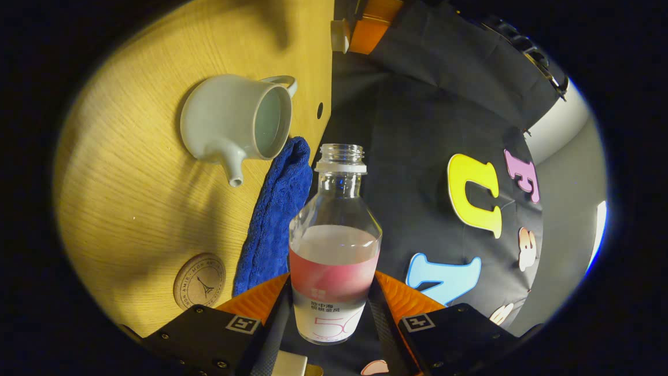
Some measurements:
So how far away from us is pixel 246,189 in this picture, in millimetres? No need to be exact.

~220 millimetres.

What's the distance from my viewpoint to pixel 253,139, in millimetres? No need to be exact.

~98 millimetres.

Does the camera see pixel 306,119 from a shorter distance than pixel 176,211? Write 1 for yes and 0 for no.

0

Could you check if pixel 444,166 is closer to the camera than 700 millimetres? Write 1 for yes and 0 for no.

1

